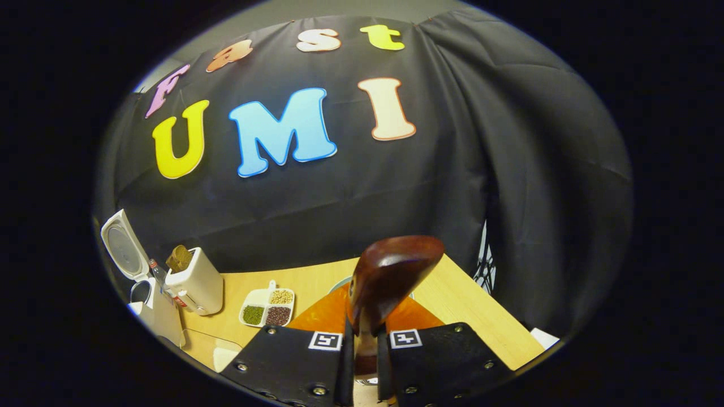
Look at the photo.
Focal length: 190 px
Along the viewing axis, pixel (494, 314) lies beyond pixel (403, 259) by 0.18 meters.
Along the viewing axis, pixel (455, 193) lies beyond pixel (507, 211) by 0.14 meters.
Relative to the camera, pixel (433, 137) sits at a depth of 0.61 meters.
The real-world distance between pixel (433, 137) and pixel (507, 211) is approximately 0.42 meters.
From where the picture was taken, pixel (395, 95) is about 0.57 meters away.
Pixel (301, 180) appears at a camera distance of 0.58 meters.
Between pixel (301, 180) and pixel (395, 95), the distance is 0.51 meters.
